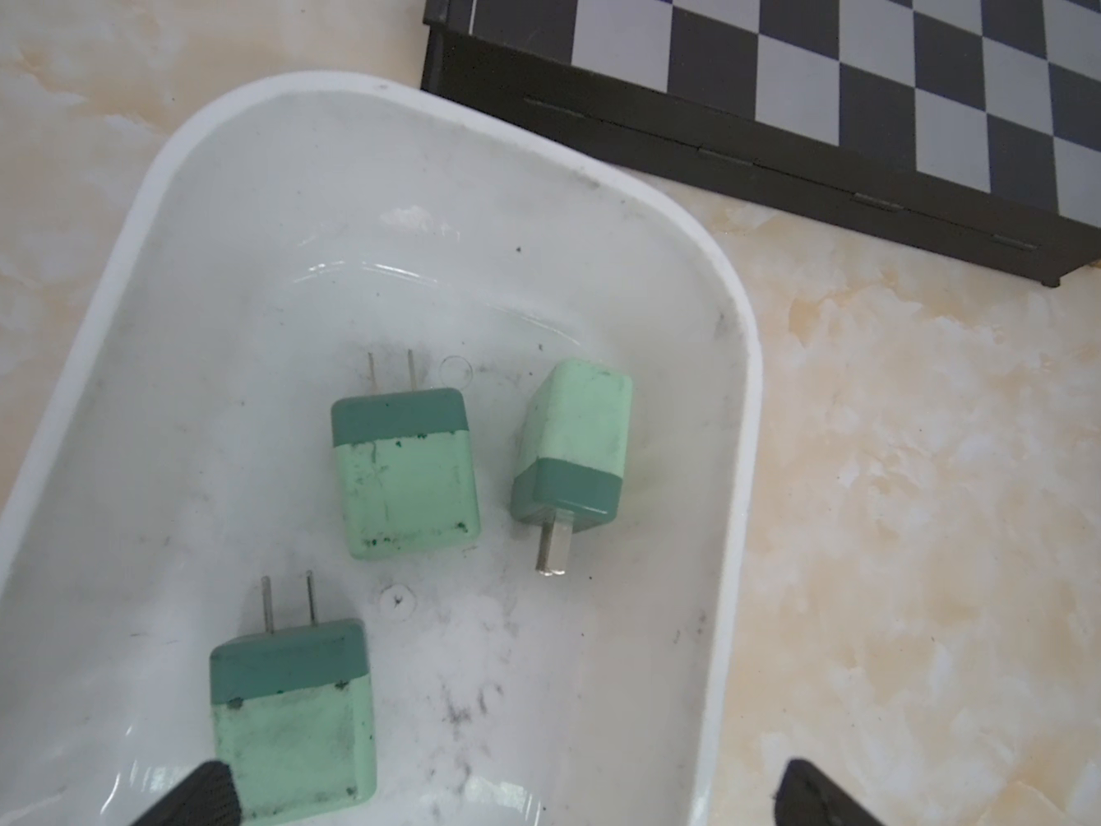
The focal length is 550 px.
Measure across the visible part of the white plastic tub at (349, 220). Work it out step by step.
Actual size ≈ 16.1 cm
Opposite edges: (2, 517), (733, 620)
Size in pixels = sqrt((733 - 2)^2 + (620 - 517)^2) = 738 px
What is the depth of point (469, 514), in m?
0.166
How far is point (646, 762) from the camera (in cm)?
14.9
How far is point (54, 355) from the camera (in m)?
0.176
